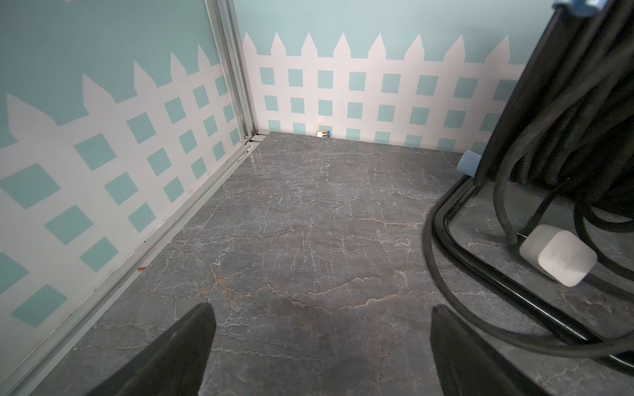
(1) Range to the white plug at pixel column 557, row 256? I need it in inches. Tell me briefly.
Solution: The depth is 7.7 inches.
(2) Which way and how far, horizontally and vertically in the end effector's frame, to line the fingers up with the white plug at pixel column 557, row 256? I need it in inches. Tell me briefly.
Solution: Move 8.3 inches to the right and 1.9 inches down.
